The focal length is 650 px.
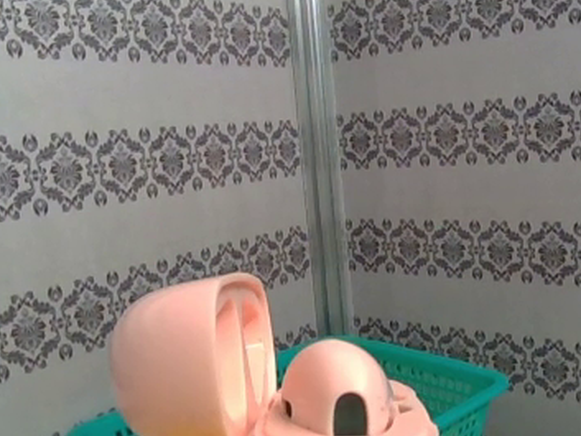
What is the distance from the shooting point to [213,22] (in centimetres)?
73.5

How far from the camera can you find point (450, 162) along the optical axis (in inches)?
29.09

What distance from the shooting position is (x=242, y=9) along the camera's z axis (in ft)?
2.525

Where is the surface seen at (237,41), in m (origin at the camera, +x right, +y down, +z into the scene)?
(-0.059, -0.201, 0.763)

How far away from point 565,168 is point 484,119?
10.4cm

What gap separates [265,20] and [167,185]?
0.821 feet

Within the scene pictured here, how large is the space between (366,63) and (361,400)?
0.762m

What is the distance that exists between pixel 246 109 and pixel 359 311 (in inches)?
11.95

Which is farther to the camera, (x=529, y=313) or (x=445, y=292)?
(x=445, y=292)

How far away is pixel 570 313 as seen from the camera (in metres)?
0.670

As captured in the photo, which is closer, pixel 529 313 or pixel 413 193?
pixel 529 313

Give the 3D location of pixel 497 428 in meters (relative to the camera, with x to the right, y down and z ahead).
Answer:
(0.249, 0.253, 0.747)

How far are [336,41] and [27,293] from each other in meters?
0.470

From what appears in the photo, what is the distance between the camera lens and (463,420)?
56.0cm

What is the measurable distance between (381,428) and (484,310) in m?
0.712

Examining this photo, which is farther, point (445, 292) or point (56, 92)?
point (445, 292)

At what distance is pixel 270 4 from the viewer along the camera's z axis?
80.3 centimetres

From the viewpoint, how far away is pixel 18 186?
57.5 cm

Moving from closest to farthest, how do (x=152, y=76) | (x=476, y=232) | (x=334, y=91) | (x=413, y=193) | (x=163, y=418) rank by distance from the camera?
(x=163, y=418), (x=152, y=76), (x=476, y=232), (x=413, y=193), (x=334, y=91)

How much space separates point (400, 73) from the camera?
2.510 feet

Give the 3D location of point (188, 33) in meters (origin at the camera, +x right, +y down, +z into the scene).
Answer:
(-0.107, -0.195, 0.711)

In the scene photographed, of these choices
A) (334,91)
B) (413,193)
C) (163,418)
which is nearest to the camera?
(163,418)

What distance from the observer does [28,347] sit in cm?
57.9
